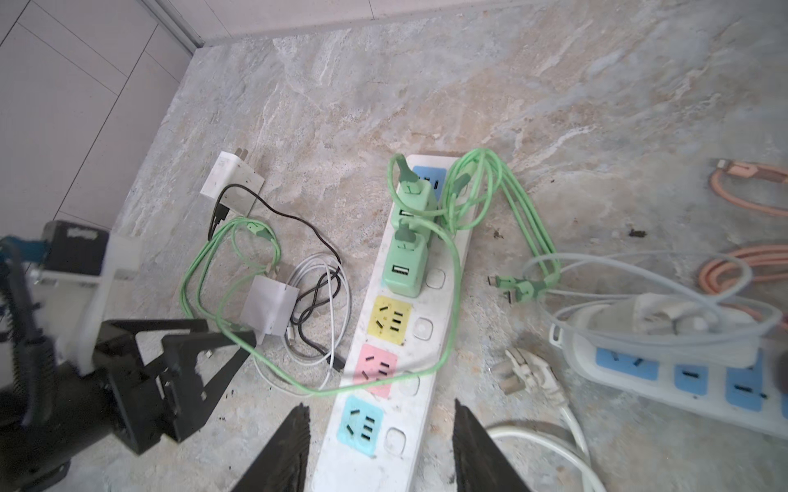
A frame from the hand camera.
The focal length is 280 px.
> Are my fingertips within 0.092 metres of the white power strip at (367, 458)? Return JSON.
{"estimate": false}
